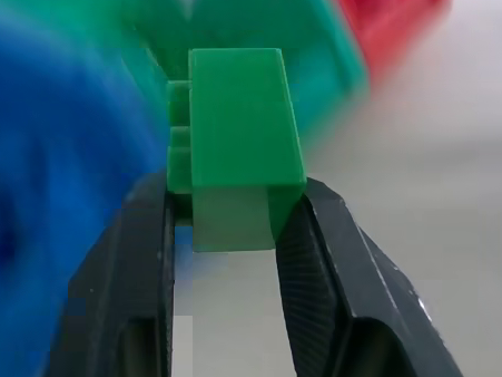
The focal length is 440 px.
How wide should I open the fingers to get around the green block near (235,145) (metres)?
0.025 m
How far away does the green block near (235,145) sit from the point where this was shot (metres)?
0.079 m
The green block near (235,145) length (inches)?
1.7 in
